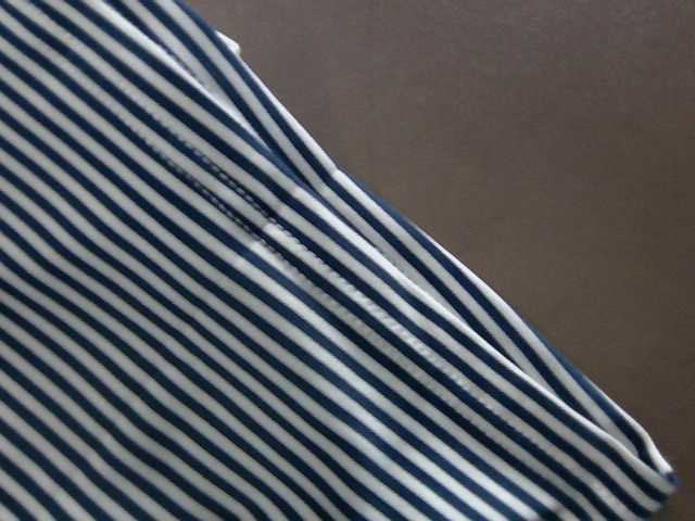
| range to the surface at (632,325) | 14.5 centimetres |
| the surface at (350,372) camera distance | 13.9 centimetres |
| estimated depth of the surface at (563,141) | 15.0 centimetres |
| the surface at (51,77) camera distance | 13.8 centimetres |
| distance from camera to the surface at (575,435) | 13.8 centimetres |
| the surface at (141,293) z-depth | 13.9 centimetres |
